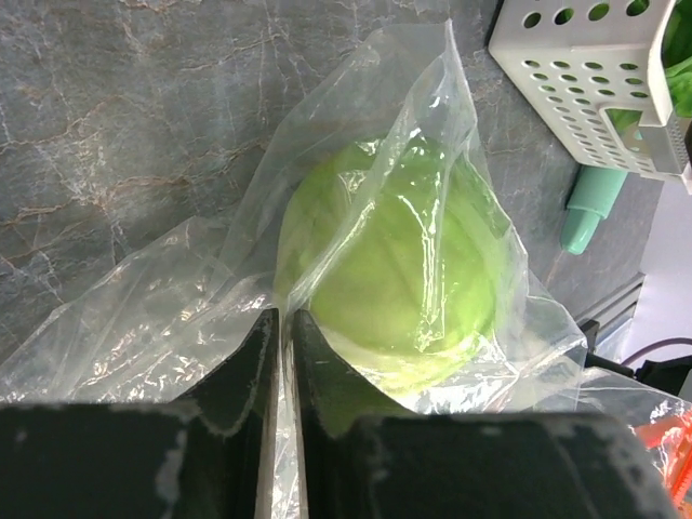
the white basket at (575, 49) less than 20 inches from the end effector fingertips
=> yes
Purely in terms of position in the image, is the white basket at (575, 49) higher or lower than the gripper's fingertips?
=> higher
